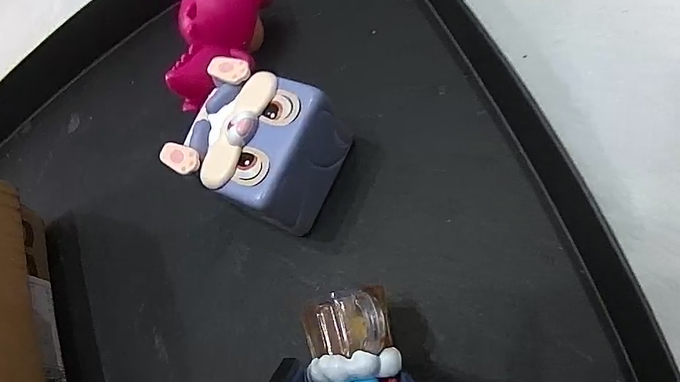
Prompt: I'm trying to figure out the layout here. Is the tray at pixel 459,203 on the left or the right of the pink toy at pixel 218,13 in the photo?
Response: right

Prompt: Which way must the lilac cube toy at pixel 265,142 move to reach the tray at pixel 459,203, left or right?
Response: right

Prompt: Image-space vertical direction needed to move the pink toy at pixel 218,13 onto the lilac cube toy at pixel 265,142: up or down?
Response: down

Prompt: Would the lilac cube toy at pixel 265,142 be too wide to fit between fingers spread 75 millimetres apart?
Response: no

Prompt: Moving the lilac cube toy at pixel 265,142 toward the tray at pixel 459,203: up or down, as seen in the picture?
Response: down

